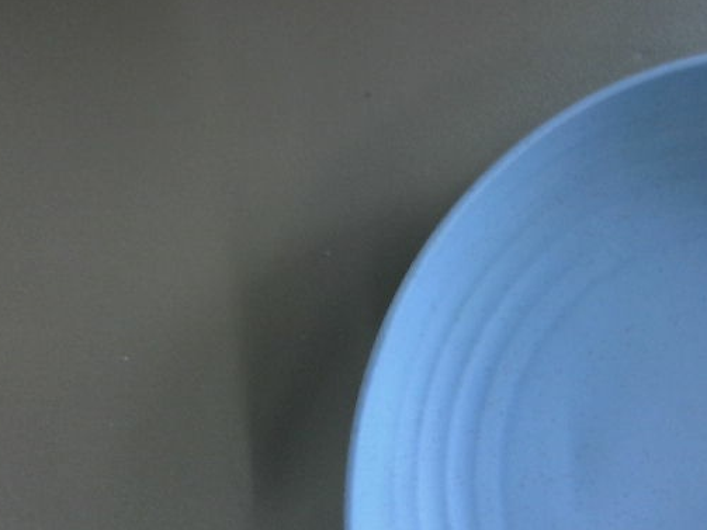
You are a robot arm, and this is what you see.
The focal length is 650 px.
Checking: how far is the point at (30,294) from my camera right now in mm? -> 177 mm
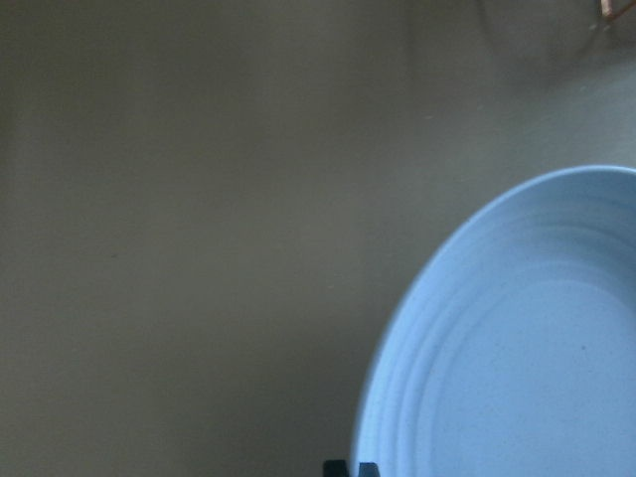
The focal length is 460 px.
Checking: how far is the point at (318,220) from my camera right now in mm? -> 290 mm
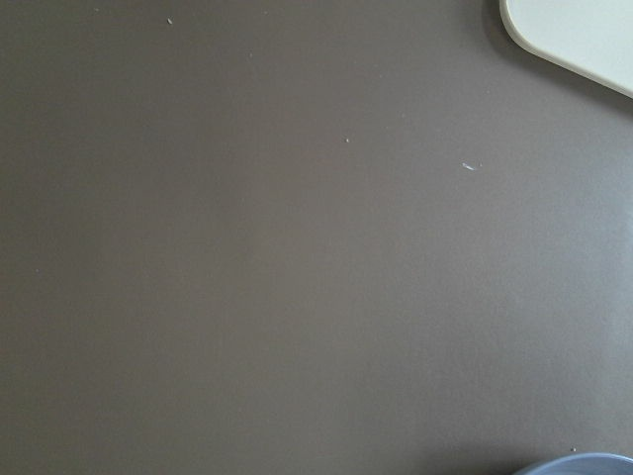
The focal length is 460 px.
Checking: how far is the point at (254,432) from my camera right now in mm? -> 271 mm
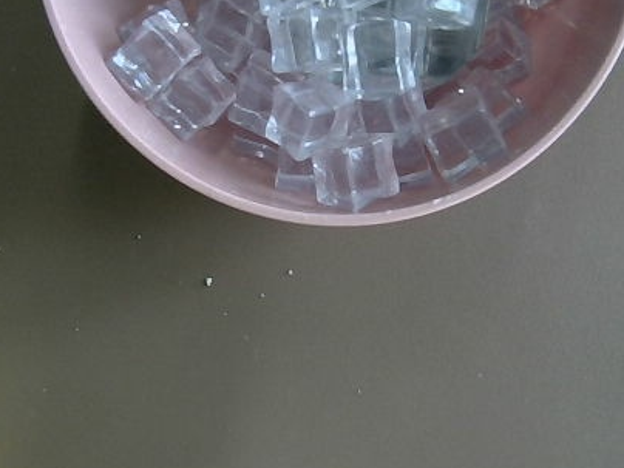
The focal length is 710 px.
Checking: how far is the point at (583,450) from my camera right now in mm? -> 315 mm
